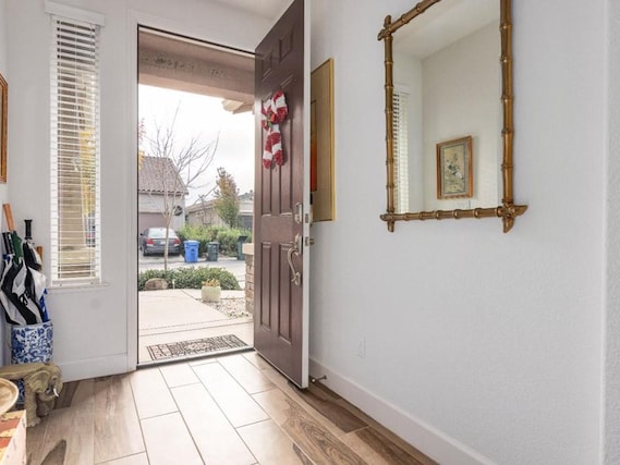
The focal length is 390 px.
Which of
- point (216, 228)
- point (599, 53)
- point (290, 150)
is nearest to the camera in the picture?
point (599, 53)

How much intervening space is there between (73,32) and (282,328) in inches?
95.6

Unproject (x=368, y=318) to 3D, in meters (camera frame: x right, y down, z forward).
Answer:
(0.33, 0.47, 2.13)

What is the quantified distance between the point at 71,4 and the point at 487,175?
2.84 meters

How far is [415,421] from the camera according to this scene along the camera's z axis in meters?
1.77

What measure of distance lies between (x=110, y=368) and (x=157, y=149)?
17.4ft

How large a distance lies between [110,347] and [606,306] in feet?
9.30

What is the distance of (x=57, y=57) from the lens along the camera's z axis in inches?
102

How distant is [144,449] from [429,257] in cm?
156

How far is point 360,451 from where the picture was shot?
174 cm

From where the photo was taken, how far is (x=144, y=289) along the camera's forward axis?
22.7 feet

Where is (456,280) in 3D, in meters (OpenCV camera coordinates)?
(0.60, 0.20, 1.57)

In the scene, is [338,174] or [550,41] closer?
[550,41]

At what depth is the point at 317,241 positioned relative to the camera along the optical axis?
2.64m

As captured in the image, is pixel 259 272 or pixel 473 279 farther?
pixel 259 272

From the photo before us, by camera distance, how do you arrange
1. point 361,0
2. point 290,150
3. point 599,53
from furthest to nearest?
point 290,150
point 361,0
point 599,53

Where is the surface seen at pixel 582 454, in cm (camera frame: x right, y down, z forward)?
(81, 66, 113)

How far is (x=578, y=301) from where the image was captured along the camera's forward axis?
1.13 meters

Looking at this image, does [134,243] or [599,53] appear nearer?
[599,53]

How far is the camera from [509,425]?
1.35 meters

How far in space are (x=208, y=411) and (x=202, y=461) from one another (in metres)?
0.47

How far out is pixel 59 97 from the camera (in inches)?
103

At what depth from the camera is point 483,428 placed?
145 cm
